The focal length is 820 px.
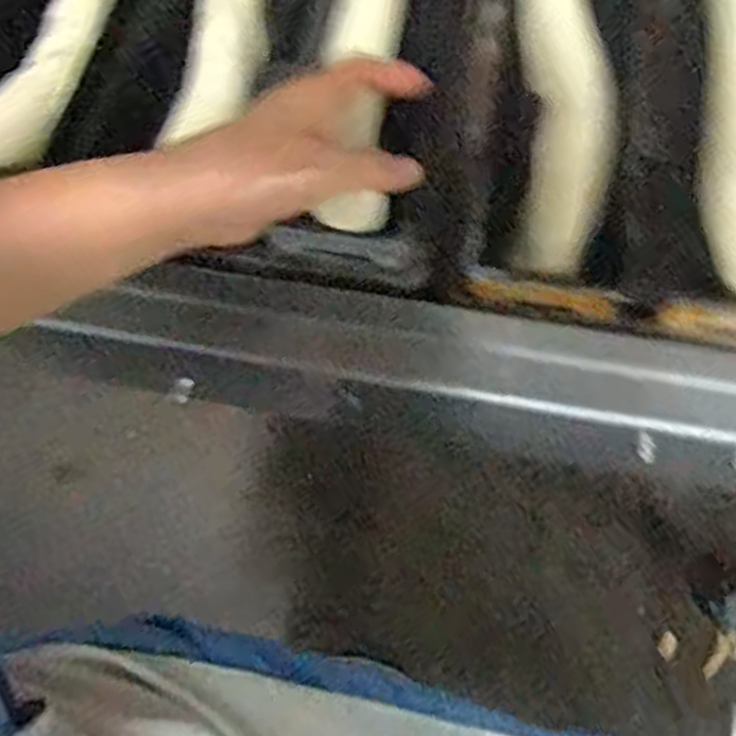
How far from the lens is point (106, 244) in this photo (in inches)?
15.01

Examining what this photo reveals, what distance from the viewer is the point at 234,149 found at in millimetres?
376

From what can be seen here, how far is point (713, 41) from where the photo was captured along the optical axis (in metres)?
0.497

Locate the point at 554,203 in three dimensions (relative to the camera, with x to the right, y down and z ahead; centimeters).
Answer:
(11.3, -10.1, 47.8)

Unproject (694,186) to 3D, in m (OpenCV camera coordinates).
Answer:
(0.202, -0.113, 0.478)

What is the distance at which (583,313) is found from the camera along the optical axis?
46.3cm

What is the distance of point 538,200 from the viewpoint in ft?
1.571

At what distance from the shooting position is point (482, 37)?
0.525 m

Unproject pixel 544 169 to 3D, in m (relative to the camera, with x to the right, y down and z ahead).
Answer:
(0.110, -0.125, 0.490)

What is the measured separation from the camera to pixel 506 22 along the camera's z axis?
52.2 centimetres

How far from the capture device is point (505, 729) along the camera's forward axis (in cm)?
60.6

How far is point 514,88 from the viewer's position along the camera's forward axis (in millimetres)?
511
